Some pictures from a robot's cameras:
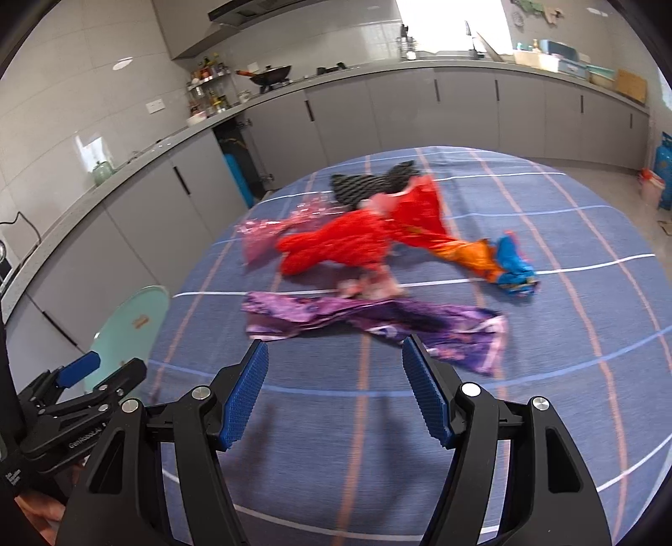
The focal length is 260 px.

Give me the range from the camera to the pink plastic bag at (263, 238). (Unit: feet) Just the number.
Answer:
0.8
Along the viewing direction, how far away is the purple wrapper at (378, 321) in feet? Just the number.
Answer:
0.6
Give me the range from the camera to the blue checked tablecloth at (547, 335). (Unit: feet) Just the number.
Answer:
0.4
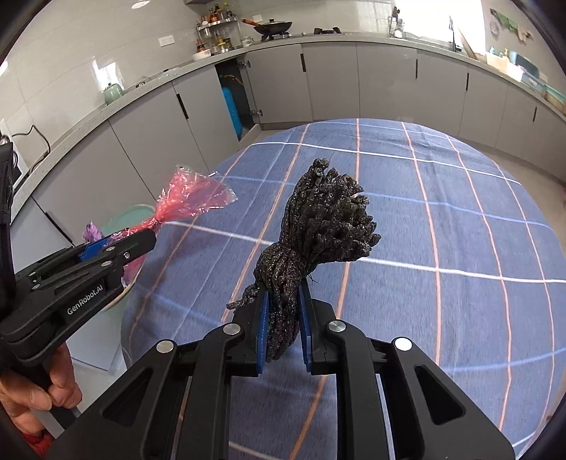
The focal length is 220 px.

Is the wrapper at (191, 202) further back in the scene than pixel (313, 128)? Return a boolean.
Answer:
False
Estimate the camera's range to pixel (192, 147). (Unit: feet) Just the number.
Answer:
3.4
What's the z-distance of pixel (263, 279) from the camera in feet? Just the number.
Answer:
0.4
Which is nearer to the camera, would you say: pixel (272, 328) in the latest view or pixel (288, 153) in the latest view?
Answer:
pixel (272, 328) in the latest view
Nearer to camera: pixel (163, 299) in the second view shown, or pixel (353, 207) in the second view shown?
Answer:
pixel (353, 207) in the second view shown
